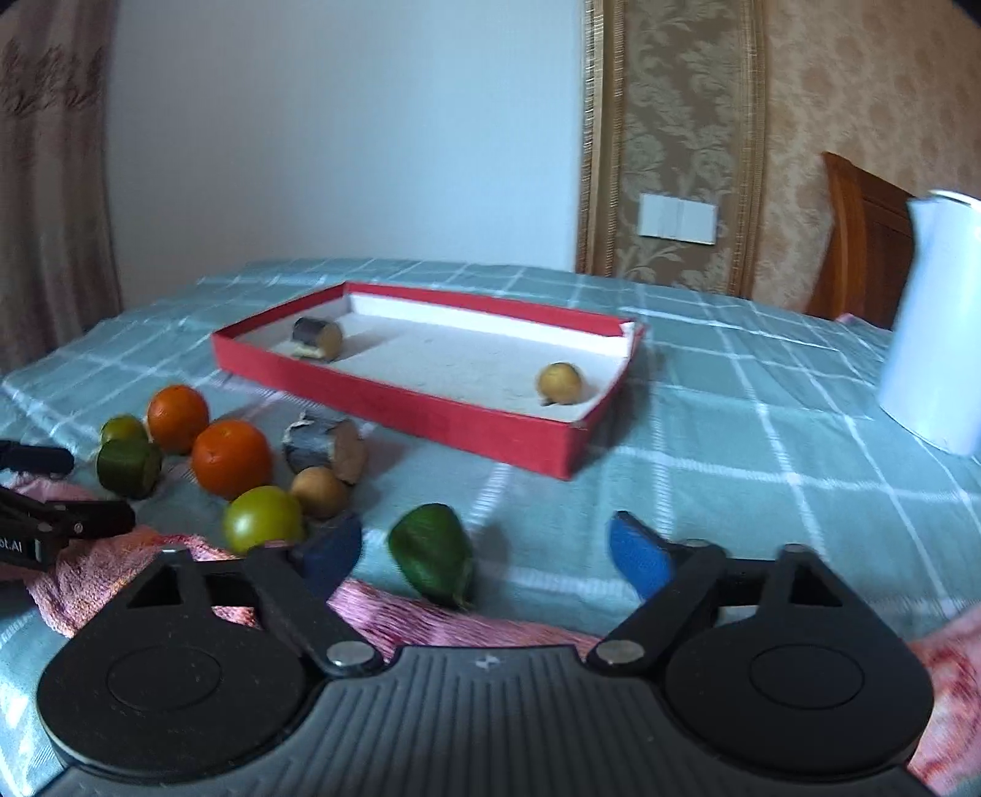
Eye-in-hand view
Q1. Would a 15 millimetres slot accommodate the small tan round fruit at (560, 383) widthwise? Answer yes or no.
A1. No

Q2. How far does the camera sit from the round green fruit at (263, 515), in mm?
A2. 165 millimetres

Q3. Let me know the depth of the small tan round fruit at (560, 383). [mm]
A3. 290 millimetres

